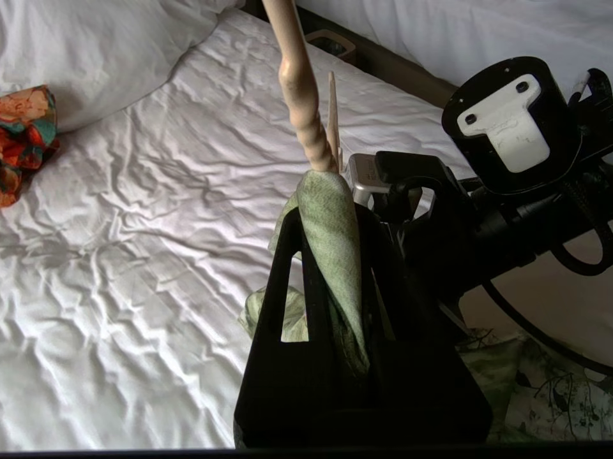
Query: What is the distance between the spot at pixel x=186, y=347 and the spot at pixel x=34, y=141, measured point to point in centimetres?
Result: 53.3 cm
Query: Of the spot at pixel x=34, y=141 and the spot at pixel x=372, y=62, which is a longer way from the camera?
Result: Looks like the spot at pixel x=372, y=62.
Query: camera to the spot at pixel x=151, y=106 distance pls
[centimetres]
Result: Around 91.8 cm.
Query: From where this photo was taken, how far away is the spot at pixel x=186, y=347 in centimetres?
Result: 54.4 cm, roughly.
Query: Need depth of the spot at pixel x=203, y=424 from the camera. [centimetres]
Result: About 48.0 cm from the camera.
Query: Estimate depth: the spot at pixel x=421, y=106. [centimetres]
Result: Approximately 82.6 cm.
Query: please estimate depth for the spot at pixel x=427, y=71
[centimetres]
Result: I'd estimate 147.6 cm.
